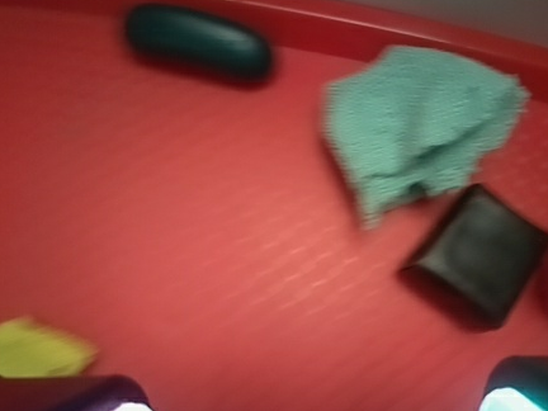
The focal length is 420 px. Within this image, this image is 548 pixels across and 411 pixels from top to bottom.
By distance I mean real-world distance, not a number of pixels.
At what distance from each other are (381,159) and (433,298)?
0.063 m

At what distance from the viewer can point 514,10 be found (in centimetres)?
17.2

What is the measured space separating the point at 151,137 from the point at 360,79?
9.3cm

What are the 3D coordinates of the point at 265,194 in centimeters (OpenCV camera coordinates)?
(-0.4, -0.5, 18.1)

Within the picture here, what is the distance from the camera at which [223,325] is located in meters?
0.167

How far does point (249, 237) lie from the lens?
0.176 meters

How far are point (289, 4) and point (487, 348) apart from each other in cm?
17.1

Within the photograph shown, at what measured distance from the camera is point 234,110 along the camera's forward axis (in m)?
0.191

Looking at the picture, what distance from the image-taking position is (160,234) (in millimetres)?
176

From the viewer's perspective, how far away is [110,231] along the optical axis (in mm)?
176

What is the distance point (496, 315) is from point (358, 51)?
0.129m

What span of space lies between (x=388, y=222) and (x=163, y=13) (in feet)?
0.434

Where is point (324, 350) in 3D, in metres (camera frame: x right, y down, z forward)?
(0.020, 0.059, 0.164)

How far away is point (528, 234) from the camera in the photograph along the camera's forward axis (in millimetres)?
155

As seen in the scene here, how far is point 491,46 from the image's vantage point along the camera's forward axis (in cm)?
18.2

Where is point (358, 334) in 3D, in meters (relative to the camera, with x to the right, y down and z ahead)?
(0.034, 0.052, 0.166)

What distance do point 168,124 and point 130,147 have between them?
19 mm

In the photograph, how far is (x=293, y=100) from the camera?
0.193 m
